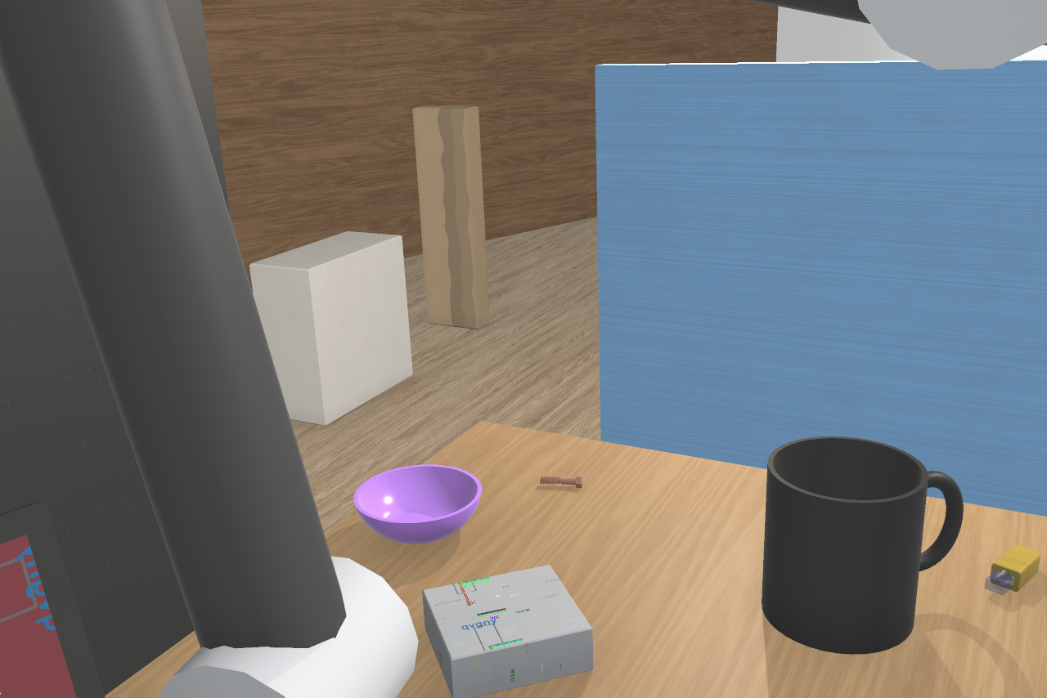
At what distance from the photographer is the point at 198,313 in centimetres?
35.2

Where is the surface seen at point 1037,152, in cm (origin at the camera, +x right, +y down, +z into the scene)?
(46.1, -17.6, 90.5)

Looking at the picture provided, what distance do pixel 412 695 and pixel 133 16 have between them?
1.234ft

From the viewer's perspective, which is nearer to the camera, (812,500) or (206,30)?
(812,500)

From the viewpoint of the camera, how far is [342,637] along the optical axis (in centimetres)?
40.2

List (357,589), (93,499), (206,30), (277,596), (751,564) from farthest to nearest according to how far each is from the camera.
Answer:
(206,30), (93,499), (751,564), (357,589), (277,596)

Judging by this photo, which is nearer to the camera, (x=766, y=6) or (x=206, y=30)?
(x=206, y=30)

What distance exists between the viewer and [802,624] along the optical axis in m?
0.58

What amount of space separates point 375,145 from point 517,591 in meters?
3.75

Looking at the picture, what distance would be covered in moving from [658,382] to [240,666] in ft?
2.71

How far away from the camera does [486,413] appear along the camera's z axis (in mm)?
2653

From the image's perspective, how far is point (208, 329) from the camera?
1.163ft

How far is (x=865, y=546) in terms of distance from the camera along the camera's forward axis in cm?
54.7

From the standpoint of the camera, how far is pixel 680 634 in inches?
23.38

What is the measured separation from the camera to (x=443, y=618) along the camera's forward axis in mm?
570

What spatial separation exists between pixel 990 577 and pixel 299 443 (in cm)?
208.0

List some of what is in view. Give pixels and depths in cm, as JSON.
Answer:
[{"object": "bowl", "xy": [418, 502], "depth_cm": 75.1}, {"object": "box", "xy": [506, 632], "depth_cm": 55.5}]

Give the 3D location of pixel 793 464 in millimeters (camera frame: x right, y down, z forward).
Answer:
(166, 71, 619)
